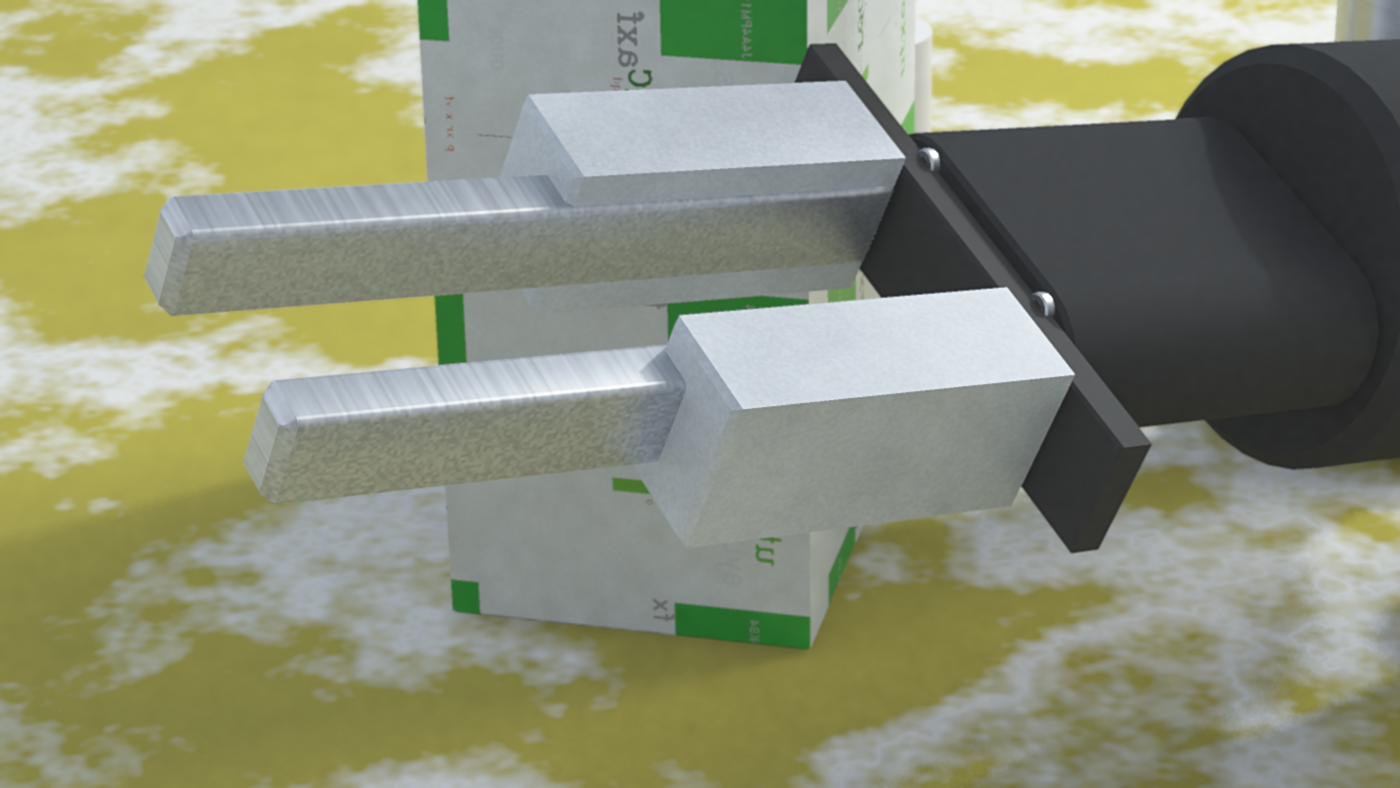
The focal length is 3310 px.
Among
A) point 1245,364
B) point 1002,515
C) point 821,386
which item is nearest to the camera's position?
point 821,386

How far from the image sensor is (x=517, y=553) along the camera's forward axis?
599 mm

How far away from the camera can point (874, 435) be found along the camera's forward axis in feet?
1.489

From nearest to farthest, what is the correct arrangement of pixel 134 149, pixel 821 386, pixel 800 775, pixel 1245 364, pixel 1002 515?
pixel 821 386, pixel 1245 364, pixel 800 775, pixel 1002 515, pixel 134 149

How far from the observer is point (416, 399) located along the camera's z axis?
0.426 m

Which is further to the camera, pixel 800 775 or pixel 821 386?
pixel 800 775

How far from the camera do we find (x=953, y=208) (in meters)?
0.494

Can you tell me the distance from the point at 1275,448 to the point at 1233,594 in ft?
0.269

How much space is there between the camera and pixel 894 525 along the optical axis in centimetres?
63.6

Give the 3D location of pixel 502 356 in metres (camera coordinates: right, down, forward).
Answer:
(-0.035, -0.007, 0.582)

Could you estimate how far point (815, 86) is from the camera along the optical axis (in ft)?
1.652

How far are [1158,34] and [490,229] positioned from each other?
454mm

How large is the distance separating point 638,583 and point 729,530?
143 mm

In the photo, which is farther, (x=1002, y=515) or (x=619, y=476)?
(x=1002, y=515)

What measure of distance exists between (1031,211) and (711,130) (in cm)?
5.0

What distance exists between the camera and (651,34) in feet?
1.801

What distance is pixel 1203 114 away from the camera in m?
0.540

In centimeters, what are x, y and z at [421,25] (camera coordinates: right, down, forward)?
(-4.7, -6.2, 55.8)

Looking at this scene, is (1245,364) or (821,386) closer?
(821,386)

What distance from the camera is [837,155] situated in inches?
19.32

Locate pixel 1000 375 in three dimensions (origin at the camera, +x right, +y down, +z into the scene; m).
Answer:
(0.042, -0.003, 0.460)

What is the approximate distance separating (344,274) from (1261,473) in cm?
25.5

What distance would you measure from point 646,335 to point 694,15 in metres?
0.060
